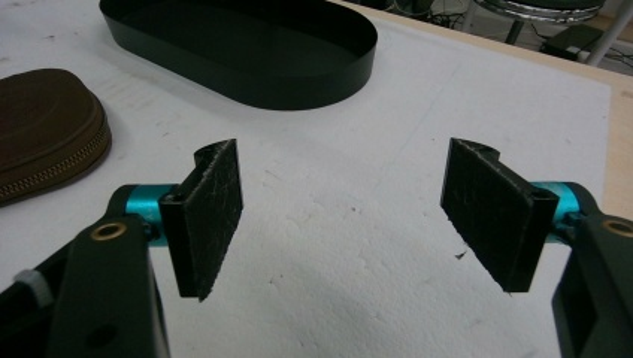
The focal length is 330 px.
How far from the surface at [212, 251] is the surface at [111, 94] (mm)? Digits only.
243
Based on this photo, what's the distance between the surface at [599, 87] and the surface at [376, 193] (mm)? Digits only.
253
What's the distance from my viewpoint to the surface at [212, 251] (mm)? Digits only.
87
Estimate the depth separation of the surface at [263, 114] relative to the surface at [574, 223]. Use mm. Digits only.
176
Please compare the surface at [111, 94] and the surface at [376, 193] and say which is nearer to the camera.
surface at [376, 193]
